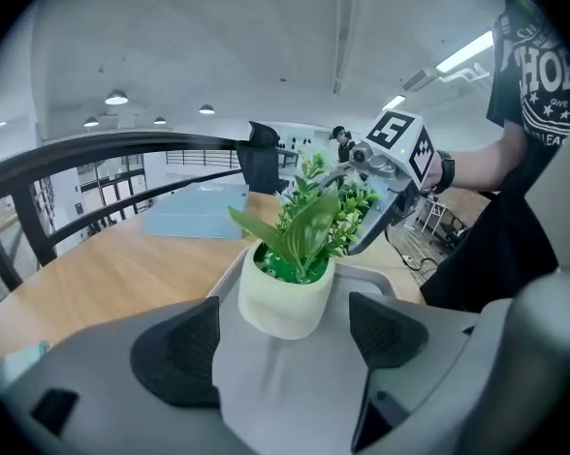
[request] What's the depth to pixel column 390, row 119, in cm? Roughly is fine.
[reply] about 14 cm
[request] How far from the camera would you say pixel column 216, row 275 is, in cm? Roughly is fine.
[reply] about 23 cm
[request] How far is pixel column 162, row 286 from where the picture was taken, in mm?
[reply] about 184 mm
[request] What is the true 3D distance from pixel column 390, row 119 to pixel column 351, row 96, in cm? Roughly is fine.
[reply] about 611 cm
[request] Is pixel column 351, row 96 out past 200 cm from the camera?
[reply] yes
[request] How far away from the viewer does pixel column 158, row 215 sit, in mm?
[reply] about 269 mm
